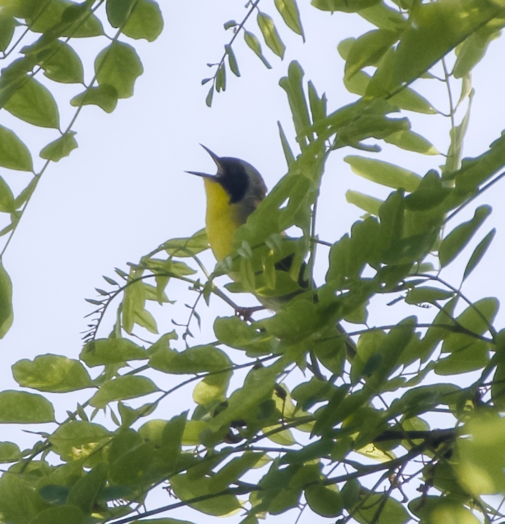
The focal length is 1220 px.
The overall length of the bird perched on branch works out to twelve centimetres.
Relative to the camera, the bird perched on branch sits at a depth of fifty-three centimetres.
